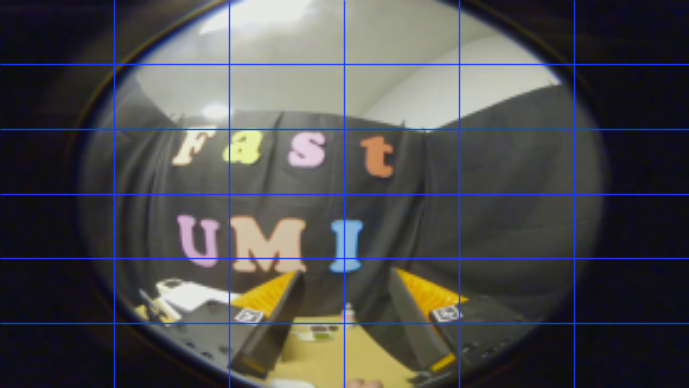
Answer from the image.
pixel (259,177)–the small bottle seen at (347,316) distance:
89.1 centimeters
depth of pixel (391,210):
94.0 centimeters
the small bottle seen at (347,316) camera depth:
63.4 centimeters
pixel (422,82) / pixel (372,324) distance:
238.3 centimeters
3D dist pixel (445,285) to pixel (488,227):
39.2 centimeters
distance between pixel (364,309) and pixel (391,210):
69.1 centimeters
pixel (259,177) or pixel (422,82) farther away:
pixel (422,82)
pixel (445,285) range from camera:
64.8 centimeters
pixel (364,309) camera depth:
81.2 centimeters
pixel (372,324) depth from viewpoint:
80.3 centimeters
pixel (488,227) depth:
54.4 centimeters
